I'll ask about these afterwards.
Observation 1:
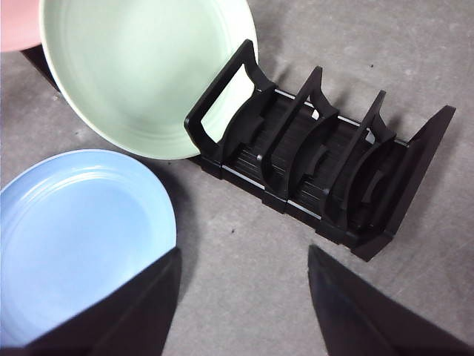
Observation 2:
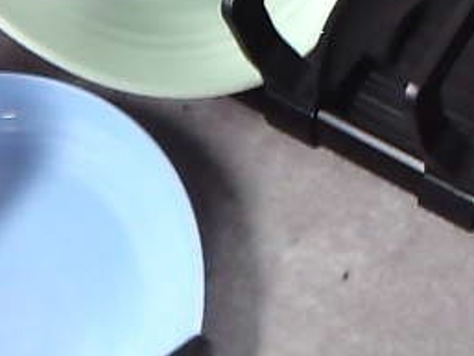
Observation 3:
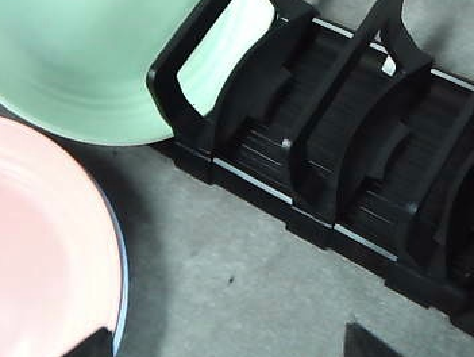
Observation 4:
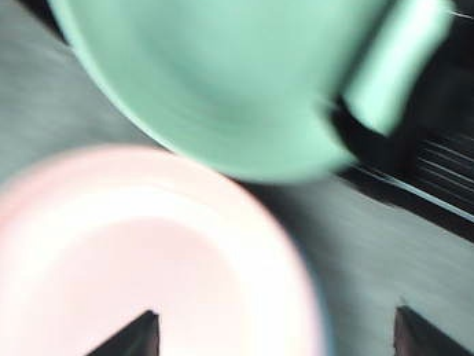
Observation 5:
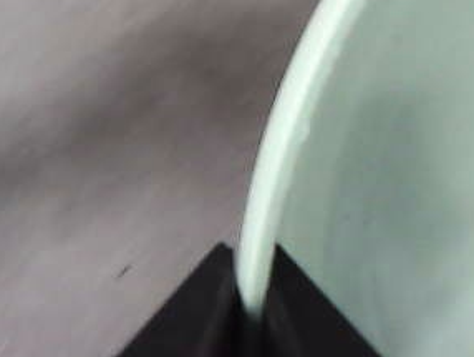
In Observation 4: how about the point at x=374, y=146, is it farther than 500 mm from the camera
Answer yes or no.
no

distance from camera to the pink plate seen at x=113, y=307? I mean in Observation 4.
Around 328 mm.

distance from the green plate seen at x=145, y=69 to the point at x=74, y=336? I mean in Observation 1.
My estimate is 272 mm.

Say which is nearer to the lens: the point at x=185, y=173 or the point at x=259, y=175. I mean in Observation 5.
The closer one is the point at x=259, y=175.

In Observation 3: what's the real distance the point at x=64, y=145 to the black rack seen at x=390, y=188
My estimate is 186 mm.

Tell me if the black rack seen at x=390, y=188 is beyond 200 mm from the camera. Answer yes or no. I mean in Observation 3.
yes

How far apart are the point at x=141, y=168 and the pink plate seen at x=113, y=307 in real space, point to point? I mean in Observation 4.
74 mm or so.

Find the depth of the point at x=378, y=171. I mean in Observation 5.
I'd say 139 mm.

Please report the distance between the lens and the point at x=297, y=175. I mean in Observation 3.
Somewhere near 276 mm.

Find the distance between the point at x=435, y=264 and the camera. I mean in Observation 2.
Roughly 304 mm from the viewpoint.

